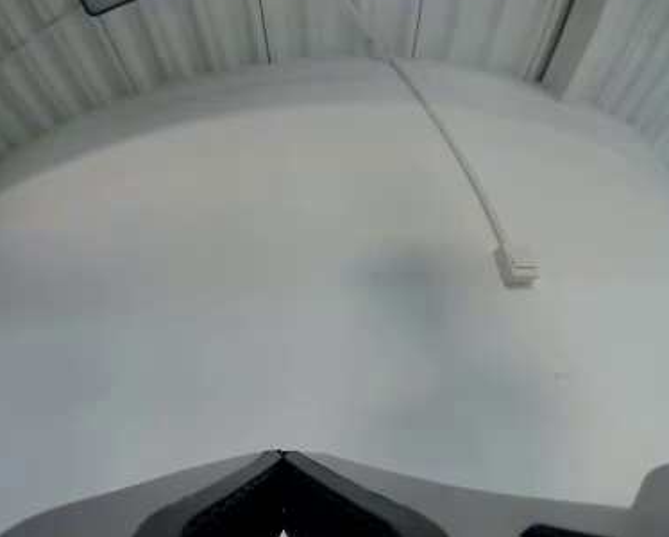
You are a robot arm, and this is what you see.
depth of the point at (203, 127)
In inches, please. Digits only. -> 33.9
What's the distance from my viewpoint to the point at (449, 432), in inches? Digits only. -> 16.8
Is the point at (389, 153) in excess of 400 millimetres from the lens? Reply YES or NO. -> YES
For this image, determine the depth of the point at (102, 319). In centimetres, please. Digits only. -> 48.6
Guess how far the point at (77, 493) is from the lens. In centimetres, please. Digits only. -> 27.9
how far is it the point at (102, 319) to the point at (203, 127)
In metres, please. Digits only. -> 0.736
